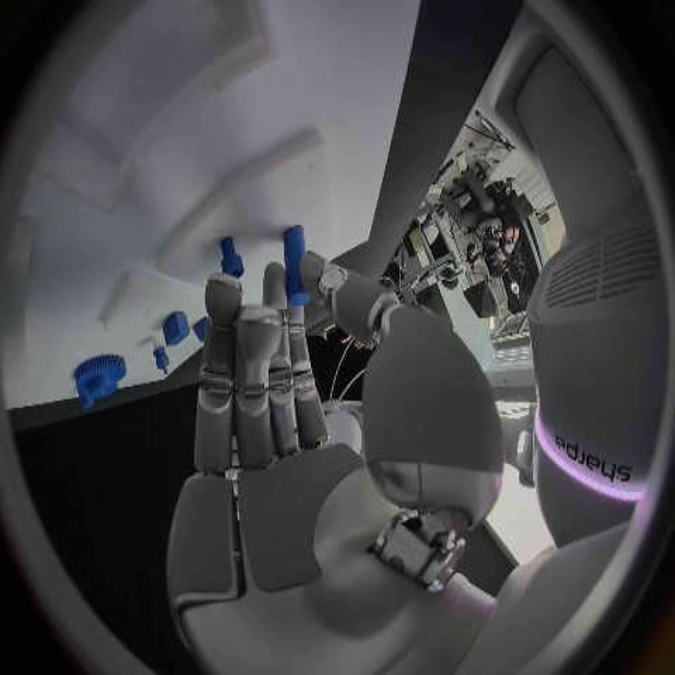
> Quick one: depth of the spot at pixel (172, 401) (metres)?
Roughly 0.604m from the viewpoint.
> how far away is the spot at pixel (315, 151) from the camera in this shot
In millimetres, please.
Approximately 82mm.
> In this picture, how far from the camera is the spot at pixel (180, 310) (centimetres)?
About 12.9cm from the camera.
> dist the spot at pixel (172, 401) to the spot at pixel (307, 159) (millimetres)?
Roughly 895mm.
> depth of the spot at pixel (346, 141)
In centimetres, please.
8.4cm.
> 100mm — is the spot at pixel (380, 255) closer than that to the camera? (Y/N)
N
